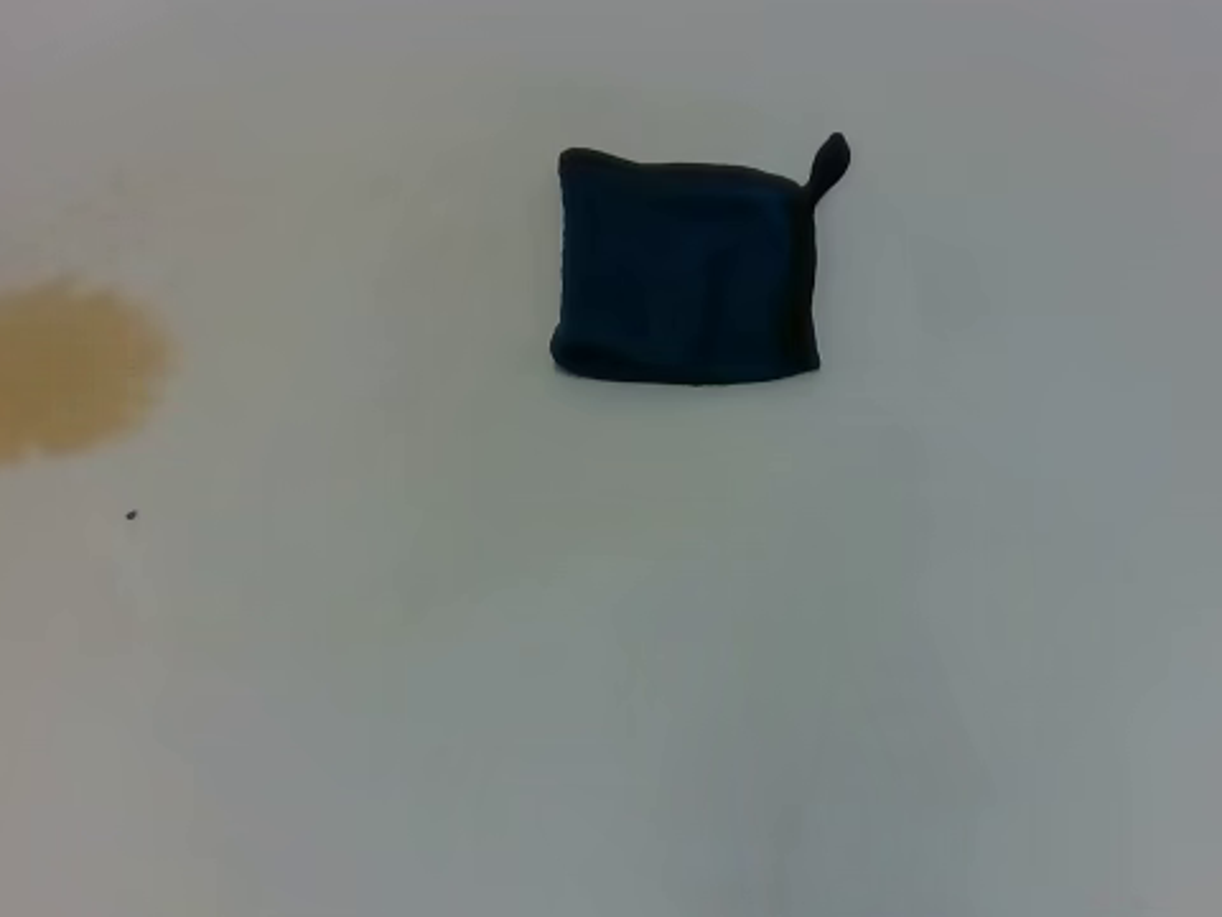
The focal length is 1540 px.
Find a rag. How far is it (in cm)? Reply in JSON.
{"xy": [688, 268], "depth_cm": 63.2}
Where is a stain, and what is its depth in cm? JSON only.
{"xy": [24, 373], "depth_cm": 61.3}
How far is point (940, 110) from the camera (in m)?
0.692
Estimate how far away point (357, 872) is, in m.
0.499
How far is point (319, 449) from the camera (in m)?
0.593
